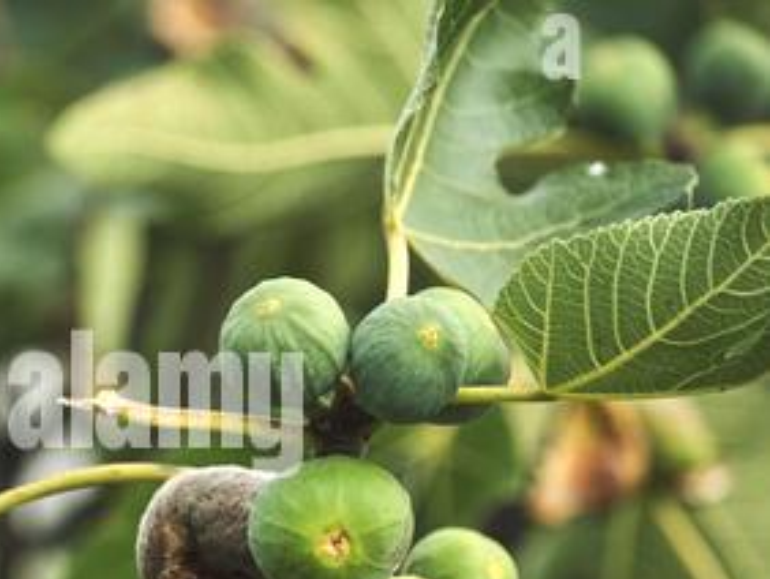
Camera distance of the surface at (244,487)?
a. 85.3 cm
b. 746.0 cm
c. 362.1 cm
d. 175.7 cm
a
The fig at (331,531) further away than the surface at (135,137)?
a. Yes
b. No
b
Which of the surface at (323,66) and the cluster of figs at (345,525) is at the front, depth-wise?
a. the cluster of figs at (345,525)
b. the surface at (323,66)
a
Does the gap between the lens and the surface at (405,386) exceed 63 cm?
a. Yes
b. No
a
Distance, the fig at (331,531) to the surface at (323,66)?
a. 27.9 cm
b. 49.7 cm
b
